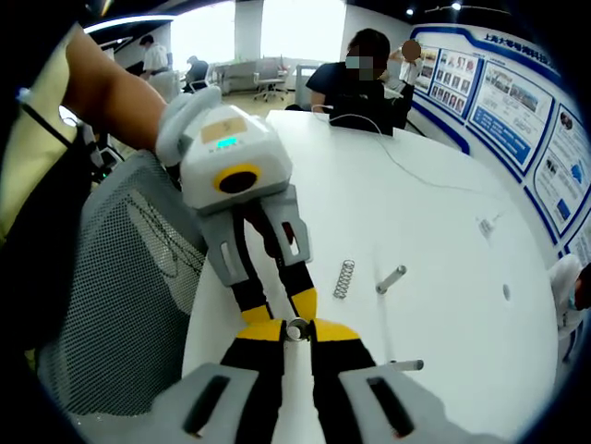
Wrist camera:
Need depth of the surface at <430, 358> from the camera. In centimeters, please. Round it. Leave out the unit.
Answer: 17
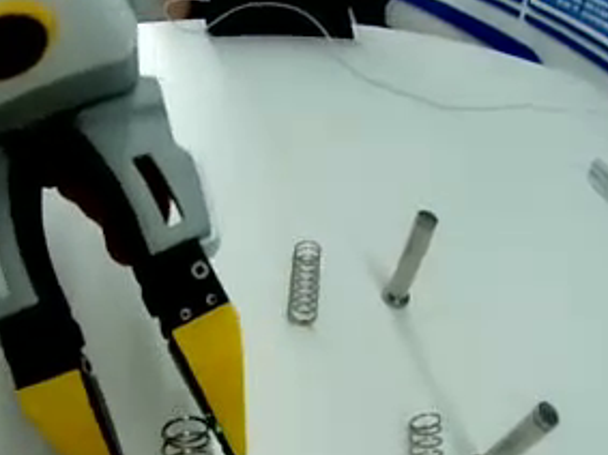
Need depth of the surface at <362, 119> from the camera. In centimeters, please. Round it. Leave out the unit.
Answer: 44
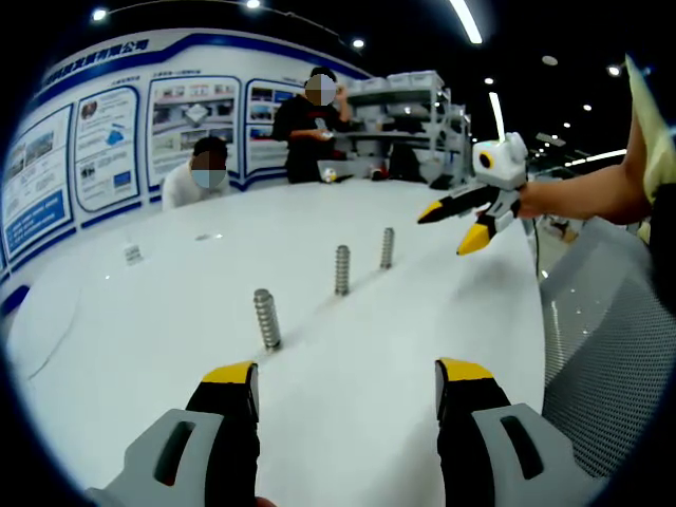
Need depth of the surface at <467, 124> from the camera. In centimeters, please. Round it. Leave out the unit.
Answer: 237
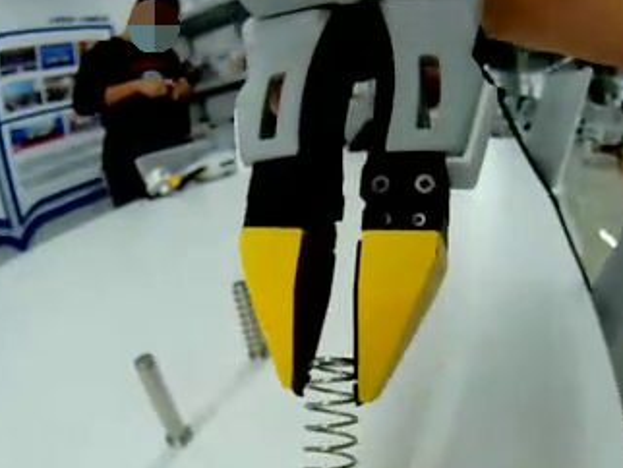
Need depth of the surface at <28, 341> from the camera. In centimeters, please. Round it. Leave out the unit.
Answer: 37
